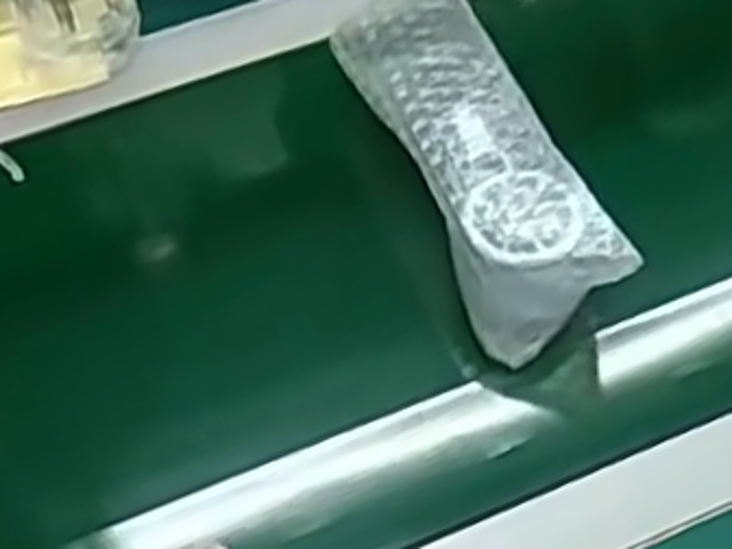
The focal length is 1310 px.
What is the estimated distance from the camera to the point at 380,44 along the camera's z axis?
672 millimetres

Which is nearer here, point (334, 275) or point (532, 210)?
point (532, 210)

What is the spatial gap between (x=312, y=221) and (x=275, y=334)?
0.317 ft

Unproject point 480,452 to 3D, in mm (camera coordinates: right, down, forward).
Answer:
(54, 84, 616)

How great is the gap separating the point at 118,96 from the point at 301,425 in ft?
1.289

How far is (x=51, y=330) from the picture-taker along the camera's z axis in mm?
944

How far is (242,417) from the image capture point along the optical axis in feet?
3.471

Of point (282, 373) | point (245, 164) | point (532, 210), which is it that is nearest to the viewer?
point (532, 210)

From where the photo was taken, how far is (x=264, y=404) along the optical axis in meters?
1.054

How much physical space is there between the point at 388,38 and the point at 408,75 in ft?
0.085

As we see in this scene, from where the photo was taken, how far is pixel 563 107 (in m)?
1.265

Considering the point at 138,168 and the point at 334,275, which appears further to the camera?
the point at 334,275

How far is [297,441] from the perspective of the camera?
42.41 inches

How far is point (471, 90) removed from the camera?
647 mm

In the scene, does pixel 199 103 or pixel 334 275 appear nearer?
pixel 199 103

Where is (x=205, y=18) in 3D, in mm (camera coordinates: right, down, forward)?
(-93, -150, 778)

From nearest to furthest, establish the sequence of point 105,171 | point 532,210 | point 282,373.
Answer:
point 532,210 → point 105,171 → point 282,373

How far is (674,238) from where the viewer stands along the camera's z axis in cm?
123.6

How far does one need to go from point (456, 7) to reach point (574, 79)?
0.589 metres

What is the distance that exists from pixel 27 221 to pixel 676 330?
42.4 centimetres

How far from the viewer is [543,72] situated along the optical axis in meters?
1.264

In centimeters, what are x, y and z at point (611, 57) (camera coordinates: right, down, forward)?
(23.2, -20.5, 122.5)

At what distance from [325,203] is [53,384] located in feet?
0.787
